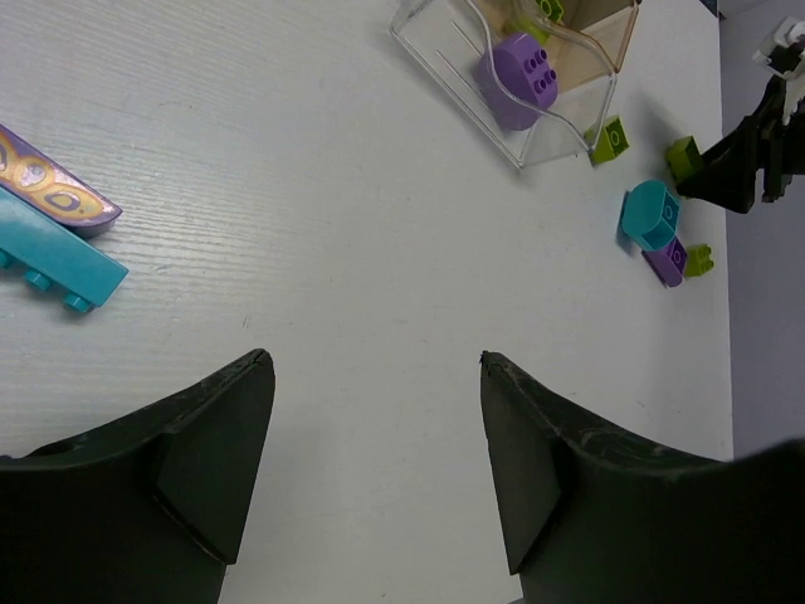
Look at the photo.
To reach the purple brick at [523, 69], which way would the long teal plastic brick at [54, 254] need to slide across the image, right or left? right
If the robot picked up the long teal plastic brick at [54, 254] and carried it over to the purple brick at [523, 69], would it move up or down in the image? up
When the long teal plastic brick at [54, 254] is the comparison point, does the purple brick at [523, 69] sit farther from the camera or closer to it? farther
